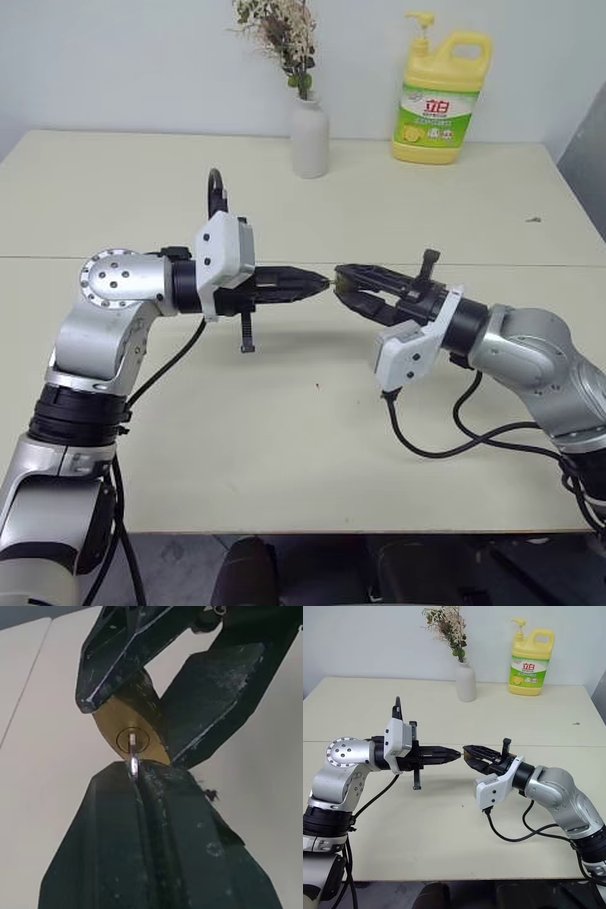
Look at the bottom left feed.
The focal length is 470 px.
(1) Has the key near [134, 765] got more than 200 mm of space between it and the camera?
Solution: No
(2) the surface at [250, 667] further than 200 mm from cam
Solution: No
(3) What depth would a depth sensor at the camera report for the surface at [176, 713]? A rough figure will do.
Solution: That's 130 mm.
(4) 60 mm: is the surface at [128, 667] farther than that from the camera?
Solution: Yes
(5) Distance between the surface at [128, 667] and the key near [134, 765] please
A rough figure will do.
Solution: Around 21 mm, point to point.
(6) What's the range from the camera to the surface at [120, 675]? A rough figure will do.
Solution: The depth is 101 mm.
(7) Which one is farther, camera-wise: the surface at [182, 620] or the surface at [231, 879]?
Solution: I think the surface at [182, 620].
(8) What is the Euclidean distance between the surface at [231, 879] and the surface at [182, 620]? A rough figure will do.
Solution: Roughly 66 mm in a straight line.
